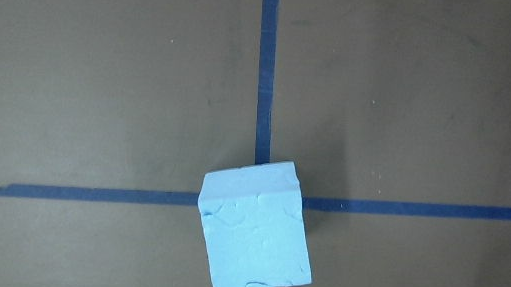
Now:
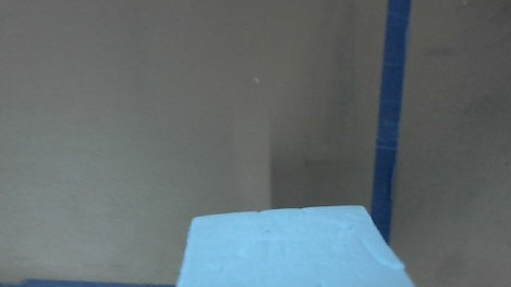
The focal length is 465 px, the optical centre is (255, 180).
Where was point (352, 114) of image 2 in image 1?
[240, 66]
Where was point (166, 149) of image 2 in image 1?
[108, 90]
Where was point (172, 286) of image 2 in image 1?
[117, 189]
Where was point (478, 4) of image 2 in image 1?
out of view
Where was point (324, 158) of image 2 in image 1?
[222, 98]
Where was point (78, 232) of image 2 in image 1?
[47, 149]
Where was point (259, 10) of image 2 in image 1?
out of view
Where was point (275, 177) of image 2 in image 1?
[187, 111]
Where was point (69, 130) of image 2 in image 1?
[38, 75]
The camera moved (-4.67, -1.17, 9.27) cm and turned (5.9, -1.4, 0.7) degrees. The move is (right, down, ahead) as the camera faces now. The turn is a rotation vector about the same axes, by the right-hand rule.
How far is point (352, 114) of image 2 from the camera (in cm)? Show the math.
Match in image 1: (240, 66)
Lens distortion: small
Without the rotation = (240, 66) rotated by (-5.9, 1.4, -0.7) degrees = (250, 116)
Parallax in x = 250 - 352 = -102 px
Pixels from centre = 250 - 255 = -5 px
Depth = (focal length · move right - pixels from centre · move ahead) / parallax = (465 · (-4.67) - (-5) · 9.27) / (-102) = (-2171.55 - (-46.35)) / (-102) = -2125.2 / (-102) = 20.8 cm
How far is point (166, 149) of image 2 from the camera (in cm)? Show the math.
Match in image 1: (108, 90)
Lens distortion: small
Without the rotation = (108, 90) rotated by (-5.9, 1.4, -0.7) degrees = (122, 141)
Parallax in x = 122 - 166 = -44 px
Pixels from centre = 122 - 255 = -133 px
Depth = (focal length · move right - pixels from centre · move ahead) / parallax = (465 · (-4.67) - (-133) · 9.27) / (-44) = (-2171.55 - (-1232.91)) / (-44) = -938.64 / (-44) = 21.3 cm
